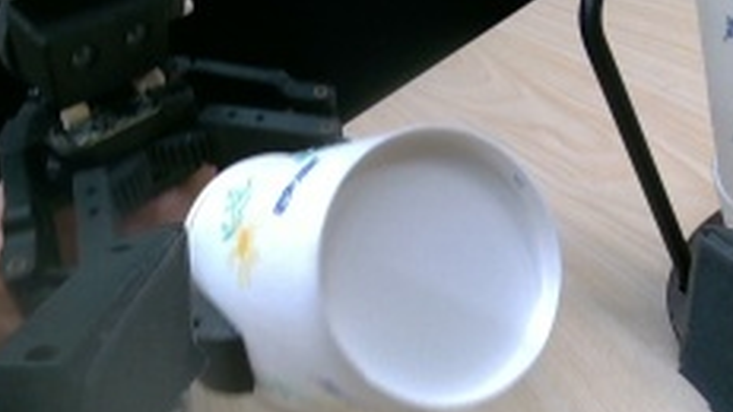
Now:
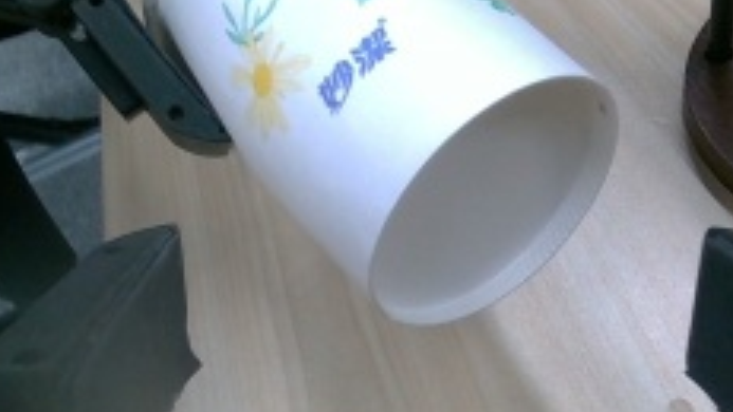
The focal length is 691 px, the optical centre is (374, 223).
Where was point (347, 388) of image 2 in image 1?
out of view
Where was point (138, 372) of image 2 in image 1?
on the gripper
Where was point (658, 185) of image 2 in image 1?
[671, 409]
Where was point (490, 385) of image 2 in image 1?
out of view
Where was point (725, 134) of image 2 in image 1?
hidden
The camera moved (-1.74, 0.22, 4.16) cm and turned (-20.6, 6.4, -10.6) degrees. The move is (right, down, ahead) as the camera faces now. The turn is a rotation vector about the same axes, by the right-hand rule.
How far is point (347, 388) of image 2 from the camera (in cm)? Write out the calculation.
In image 1: out of view, so can't triangulate
Estimated depth: about 19.4 cm
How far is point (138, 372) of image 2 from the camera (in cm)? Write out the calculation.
In image 1: it moves with the camera, so can't triangulate
Estimated depth: about 7.7 cm
